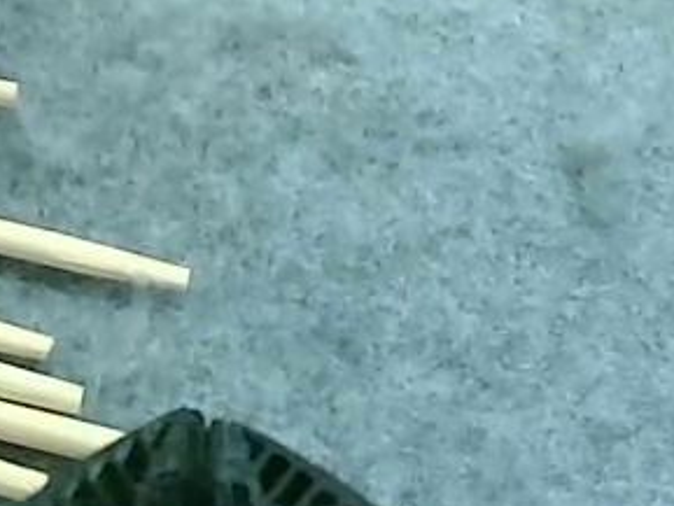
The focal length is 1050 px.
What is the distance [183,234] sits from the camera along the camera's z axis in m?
0.179

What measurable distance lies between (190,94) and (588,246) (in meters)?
0.080

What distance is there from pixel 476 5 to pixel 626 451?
0.306 ft

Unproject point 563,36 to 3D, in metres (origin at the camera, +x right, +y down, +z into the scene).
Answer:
(0.047, -0.045, 0.221)

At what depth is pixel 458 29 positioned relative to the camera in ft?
0.703

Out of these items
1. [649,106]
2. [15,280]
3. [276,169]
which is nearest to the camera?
[15,280]

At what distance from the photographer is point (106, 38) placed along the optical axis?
0.622 feet

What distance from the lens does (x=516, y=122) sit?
209 millimetres

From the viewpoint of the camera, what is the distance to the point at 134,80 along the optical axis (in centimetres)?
18.8

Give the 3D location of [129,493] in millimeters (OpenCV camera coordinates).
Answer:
(-23, 26, 115)

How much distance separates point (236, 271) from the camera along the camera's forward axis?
180 mm

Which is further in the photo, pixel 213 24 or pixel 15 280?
pixel 213 24

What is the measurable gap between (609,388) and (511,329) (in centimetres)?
2.0

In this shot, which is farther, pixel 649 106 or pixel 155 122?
pixel 649 106

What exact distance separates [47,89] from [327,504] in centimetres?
10.1

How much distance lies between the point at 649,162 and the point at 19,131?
123mm

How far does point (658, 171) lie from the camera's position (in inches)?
8.45

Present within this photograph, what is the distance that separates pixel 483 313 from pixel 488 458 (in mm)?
26

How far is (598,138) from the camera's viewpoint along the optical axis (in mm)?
213

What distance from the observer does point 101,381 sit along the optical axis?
16.6cm

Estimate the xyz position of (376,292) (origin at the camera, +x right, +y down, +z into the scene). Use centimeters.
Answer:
(0.7, 0.7, 18.6)

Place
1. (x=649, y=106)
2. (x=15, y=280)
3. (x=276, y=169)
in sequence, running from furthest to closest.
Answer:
(x=649, y=106) → (x=276, y=169) → (x=15, y=280)

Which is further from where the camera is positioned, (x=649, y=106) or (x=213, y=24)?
(x=649, y=106)
